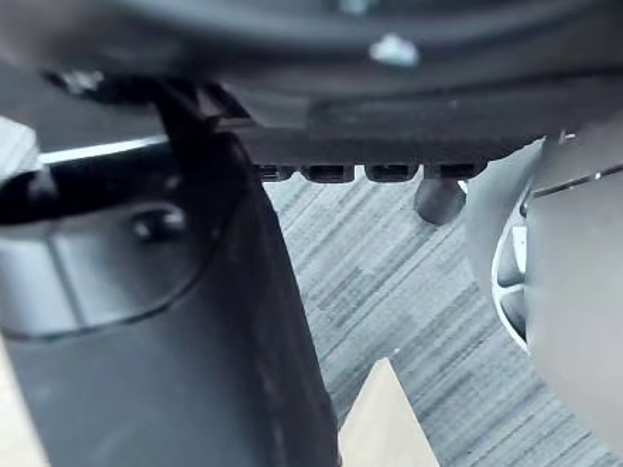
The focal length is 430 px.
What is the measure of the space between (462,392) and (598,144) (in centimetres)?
59.0

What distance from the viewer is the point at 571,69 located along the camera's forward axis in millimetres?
48

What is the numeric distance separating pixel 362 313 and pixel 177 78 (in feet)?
2.061

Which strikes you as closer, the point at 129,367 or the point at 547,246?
the point at 129,367

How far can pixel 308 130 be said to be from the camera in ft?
0.224

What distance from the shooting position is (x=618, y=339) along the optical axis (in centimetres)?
9.7

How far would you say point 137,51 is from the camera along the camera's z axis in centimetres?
4.6

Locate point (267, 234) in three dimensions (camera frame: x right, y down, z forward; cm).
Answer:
(-0.7, 0.0, 6.6)

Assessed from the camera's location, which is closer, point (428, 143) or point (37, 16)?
point (37, 16)

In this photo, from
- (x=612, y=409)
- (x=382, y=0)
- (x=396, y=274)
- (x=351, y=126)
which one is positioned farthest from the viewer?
(x=396, y=274)

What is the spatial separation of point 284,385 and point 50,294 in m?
0.031

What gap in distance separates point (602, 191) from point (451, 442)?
62.4 centimetres

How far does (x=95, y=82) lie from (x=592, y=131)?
0.362ft

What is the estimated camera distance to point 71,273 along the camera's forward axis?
42mm

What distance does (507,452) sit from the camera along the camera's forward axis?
0.592 meters

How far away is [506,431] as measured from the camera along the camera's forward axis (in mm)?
593

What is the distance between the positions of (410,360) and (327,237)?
0.748ft

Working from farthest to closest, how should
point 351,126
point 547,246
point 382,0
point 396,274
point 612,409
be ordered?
1. point 396,274
2. point 547,246
3. point 612,409
4. point 351,126
5. point 382,0

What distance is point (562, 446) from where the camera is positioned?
57.0 cm

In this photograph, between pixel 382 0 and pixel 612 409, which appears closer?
pixel 382 0

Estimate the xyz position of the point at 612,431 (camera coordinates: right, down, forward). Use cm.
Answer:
(7.9, 5.2, 10.6)

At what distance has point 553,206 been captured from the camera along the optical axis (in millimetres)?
123

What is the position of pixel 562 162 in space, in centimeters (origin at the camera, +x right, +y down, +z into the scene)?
(7.1, -2.0, 12.0)
